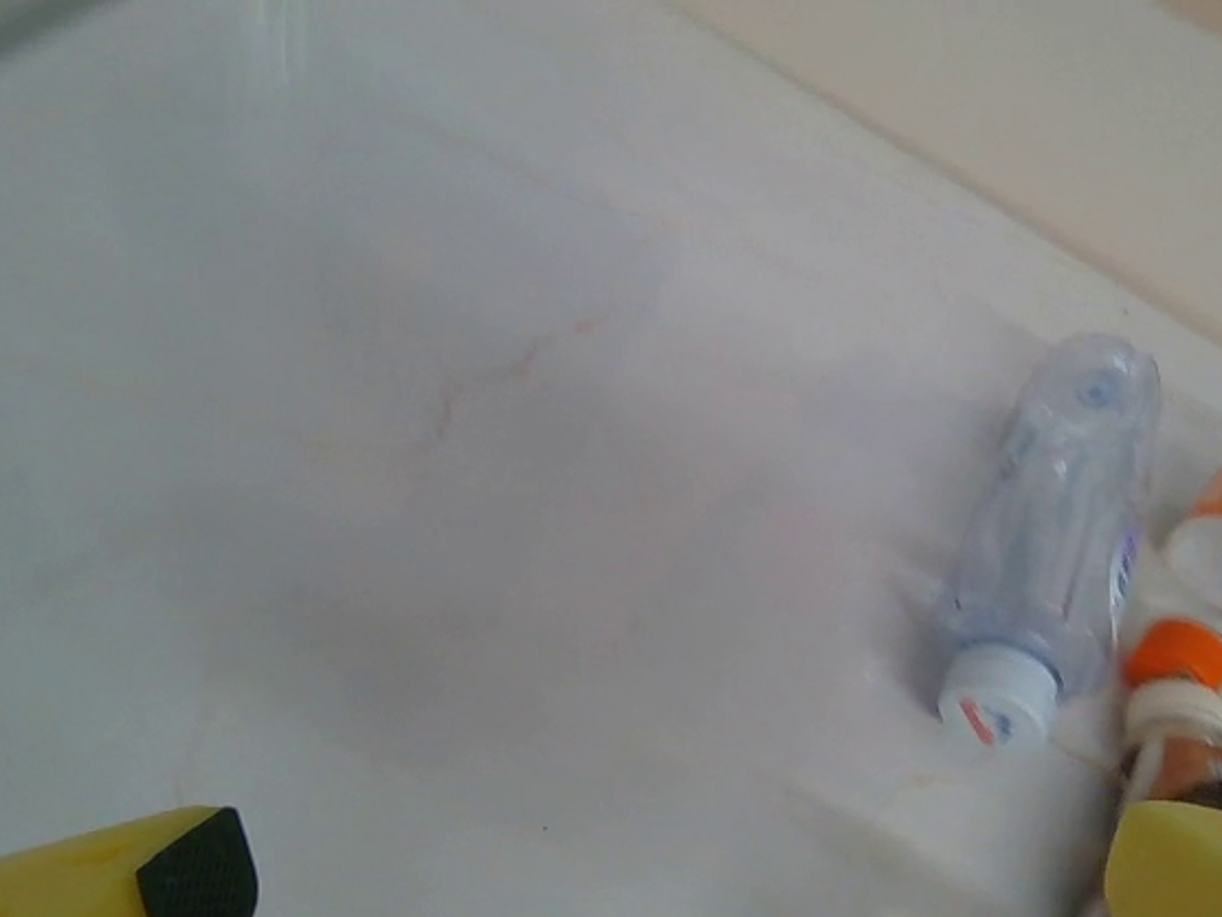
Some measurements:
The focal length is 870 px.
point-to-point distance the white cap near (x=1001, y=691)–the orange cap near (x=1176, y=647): 4 in
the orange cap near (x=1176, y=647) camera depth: 12 in
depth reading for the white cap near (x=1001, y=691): 10 in
